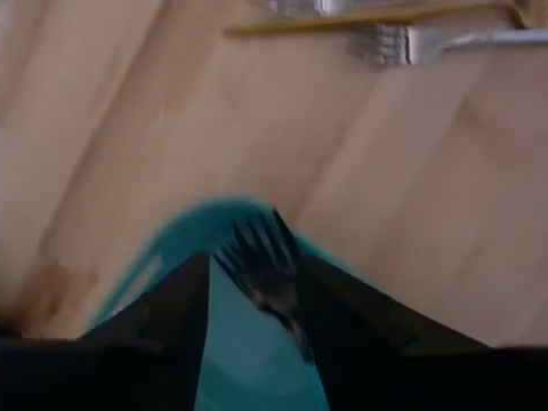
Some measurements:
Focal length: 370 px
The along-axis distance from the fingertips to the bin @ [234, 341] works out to 9.2 cm.
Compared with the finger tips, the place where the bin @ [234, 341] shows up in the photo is lower.
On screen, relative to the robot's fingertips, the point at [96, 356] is lower.
